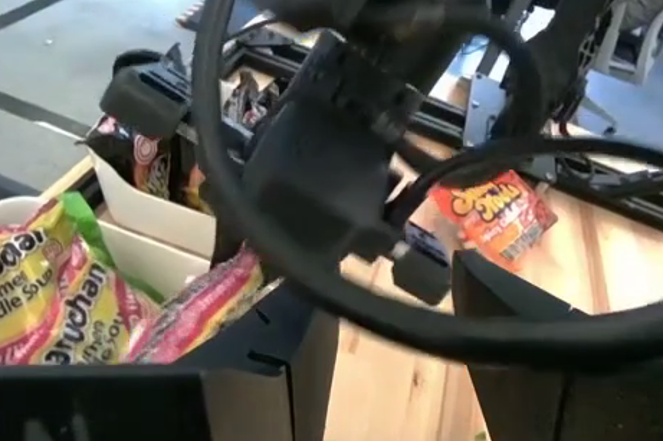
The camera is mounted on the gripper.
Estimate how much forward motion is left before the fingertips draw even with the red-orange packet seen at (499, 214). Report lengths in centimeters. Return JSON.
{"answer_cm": 33.3}
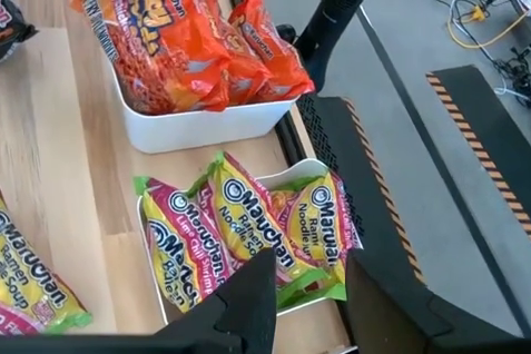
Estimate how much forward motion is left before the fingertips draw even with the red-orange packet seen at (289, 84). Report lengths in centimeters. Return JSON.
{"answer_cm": 30.8}
